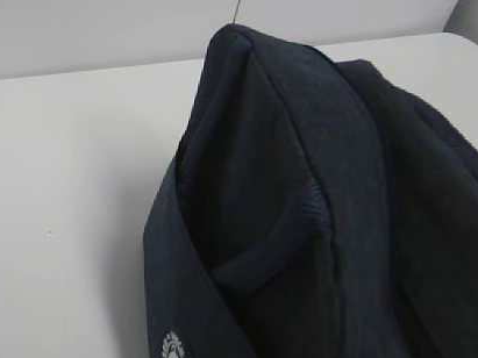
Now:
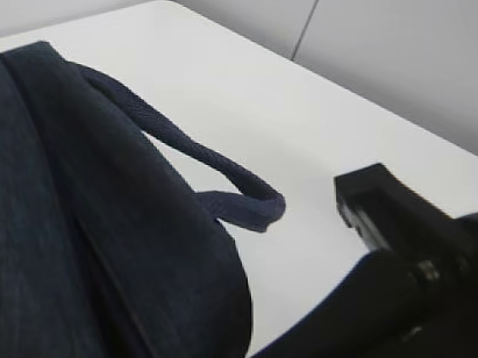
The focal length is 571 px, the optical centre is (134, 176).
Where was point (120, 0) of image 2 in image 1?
[401, 27]
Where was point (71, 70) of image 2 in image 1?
[399, 97]
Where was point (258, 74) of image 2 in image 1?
out of view
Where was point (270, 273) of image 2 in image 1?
out of view
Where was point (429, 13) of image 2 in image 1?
out of view
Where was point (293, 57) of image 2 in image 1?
out of view
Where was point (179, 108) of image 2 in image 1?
hidden
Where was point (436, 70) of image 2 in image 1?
out of view
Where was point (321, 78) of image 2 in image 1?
out of view
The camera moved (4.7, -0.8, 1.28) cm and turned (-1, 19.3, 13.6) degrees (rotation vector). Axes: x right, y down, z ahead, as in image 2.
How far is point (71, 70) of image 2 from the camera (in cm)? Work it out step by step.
Match in image 1: (399, 97)
Lens distortion: small
With the camera's turn undone = (399, 97) rotated by (1, -19.3, -13.6) degrees = (168, 60)
Parallax in x = 168 - 71 = 97 px
Pixels from centre = 168 - 134 = 34 px
Depth = (focal length * move right - pixels from centre * move ahead) / parallax = (571 * 4.7 - 34 * 1.28) / 97 = (2683.7 - 43.52) / 97 = 2640.18 / 97 = 27.2 cm
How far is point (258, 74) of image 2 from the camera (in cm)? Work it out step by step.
Match in image 1: out of view, so can't triangulate
Estimated depth: about 73.8 cm
